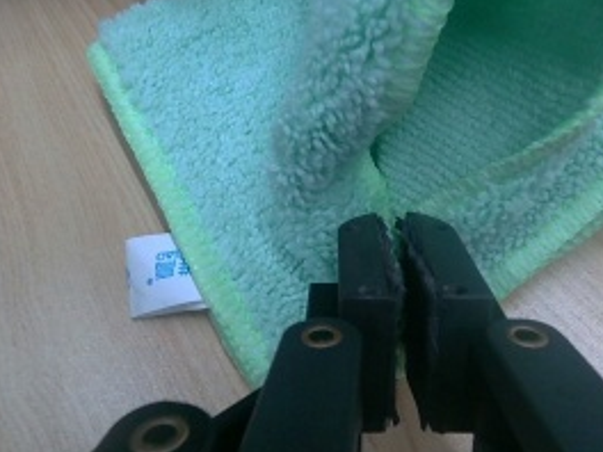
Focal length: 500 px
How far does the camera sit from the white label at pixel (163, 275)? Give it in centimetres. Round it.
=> about 13cm
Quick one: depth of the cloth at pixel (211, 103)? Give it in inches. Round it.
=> about 5in
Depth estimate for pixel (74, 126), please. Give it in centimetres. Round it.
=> about 16cm
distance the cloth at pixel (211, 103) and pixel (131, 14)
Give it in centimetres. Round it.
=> about 5cm
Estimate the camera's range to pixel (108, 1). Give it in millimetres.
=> about 189mm
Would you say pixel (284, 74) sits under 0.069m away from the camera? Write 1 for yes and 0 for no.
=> 0
